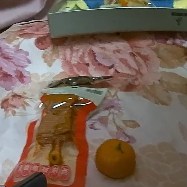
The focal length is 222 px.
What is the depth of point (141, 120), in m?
0.258
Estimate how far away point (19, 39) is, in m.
0.314
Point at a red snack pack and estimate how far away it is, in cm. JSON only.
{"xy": [56, 144], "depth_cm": 19.3}
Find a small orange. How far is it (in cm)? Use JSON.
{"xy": [115, 158], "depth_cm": 18.7}
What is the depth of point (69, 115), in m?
0.213
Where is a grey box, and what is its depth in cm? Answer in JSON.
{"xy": [154, 20], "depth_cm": 28.7}
